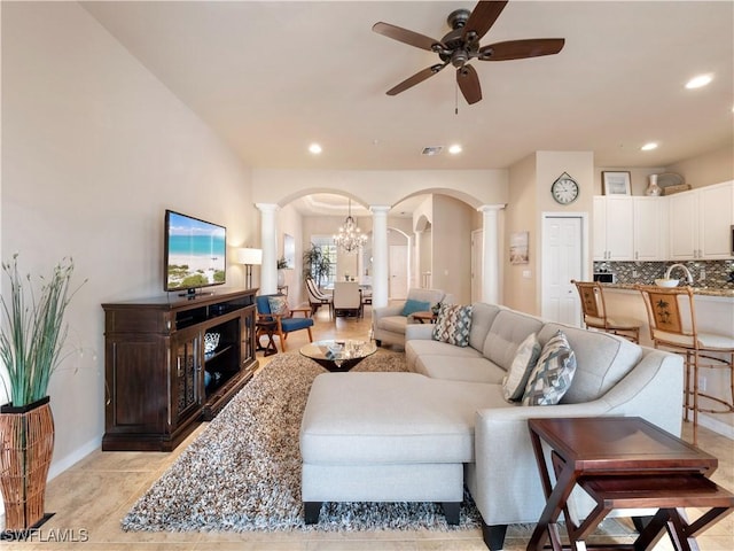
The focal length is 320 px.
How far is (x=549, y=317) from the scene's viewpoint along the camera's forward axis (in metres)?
4.86

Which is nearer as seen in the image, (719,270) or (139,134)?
(139,134)

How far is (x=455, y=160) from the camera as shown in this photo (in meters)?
5.08

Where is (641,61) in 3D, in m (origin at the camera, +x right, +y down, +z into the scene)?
(2.26, -1.76, 2.65)

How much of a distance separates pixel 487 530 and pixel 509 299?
4612 millimetres

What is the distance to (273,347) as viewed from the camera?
188 inches

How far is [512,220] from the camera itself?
17.8 feet

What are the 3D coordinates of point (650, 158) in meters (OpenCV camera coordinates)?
(4.46, -1.83, 5.06)

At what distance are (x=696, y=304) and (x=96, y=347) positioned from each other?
4.63 m

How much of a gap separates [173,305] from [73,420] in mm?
905

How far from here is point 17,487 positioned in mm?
1474

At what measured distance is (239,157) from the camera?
15.9 feet

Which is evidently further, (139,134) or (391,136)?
(391,136)

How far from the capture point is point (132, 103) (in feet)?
8.50

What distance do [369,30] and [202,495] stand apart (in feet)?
10.3

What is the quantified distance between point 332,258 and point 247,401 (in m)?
8.40

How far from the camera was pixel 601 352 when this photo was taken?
5.31ft

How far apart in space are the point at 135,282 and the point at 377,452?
236cm

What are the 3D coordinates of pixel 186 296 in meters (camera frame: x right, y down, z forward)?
(-1.57, 0.18, 2.80)

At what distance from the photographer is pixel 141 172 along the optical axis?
266 centimetres

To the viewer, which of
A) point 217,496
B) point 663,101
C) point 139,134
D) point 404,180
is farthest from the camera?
point 404,180

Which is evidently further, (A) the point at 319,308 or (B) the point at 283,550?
(A) the point at 319,308

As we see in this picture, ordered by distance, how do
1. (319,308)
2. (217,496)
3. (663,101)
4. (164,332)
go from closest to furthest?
(217,496) → (164,332) → (663,101) → (319,308)
